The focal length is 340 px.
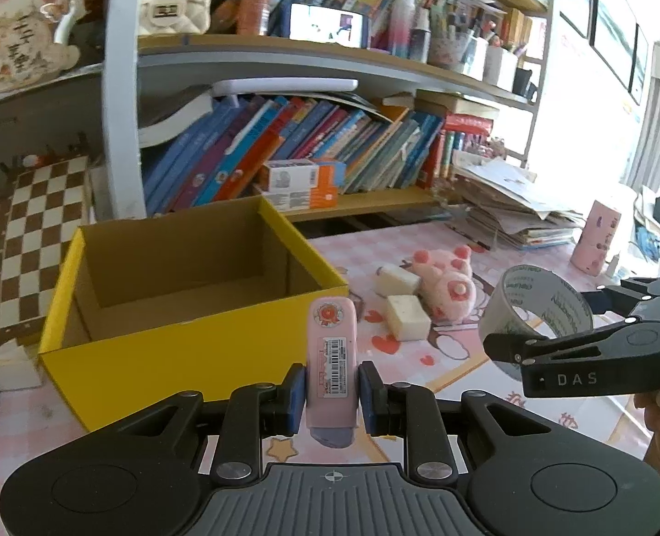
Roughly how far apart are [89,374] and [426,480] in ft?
0.758

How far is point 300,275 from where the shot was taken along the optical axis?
0.343 meters

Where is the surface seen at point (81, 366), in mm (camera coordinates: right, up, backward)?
(-170, -64, -181)

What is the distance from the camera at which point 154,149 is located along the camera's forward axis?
0.488 m

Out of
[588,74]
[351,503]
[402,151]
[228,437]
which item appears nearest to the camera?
[351,503]

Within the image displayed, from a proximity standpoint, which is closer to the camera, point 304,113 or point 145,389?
point 145,389

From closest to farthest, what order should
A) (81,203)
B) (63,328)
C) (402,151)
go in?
1. (63,328)
2. (81,203)
3. (402,151)

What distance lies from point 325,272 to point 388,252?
1.020ft

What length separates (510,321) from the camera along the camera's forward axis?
19.5cm

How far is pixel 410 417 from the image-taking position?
0.080 m

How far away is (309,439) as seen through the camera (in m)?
0.269

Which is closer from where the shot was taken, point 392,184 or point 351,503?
point 351,503

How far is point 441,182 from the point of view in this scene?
2.571 ft

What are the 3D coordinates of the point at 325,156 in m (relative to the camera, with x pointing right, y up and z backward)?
(-0.008, 0.211, -0.625)

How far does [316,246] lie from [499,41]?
60.8 cm

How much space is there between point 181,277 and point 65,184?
9.09 inches

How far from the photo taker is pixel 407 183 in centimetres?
77.8

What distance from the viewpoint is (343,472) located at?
0.058 m

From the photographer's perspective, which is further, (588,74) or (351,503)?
(588,74)

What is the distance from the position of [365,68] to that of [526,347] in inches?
24.79

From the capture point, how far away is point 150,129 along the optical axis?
0.408 meters

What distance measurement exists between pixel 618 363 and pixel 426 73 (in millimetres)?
651

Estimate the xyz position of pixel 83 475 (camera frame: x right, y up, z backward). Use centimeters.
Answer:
(-5.1, -4.1, -4.6)
